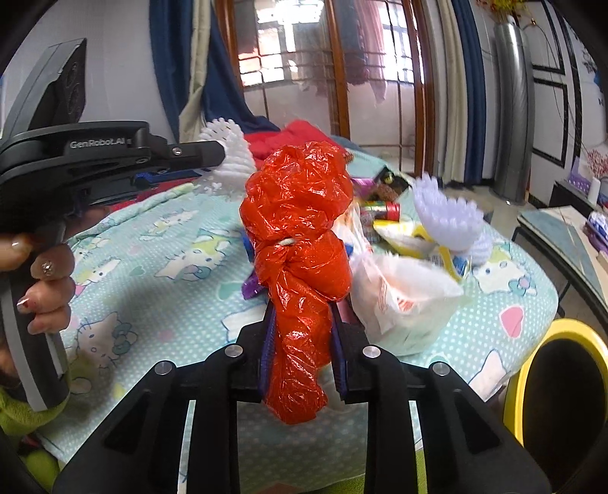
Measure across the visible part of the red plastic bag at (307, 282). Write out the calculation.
Real size ≈ 4.1 cm
Edge pixels: (260, 282), (350, 283)
Apparent size = √((350 − 260)² + (283 − 282)²) = 90 px
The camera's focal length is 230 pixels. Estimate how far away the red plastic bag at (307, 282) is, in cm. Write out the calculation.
Depth = focal length × real size ÷ apparent size = 230 × 4.1 ÷ 90 = 10.5 cm
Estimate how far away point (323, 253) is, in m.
0.10
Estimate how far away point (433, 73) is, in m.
1.35
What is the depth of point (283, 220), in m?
0.10
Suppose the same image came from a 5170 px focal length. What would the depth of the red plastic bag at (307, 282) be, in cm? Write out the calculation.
Depth = focal length × real size ÷ apparent size = 5170 × 4.1 ÷ 90 = 235.5 cm
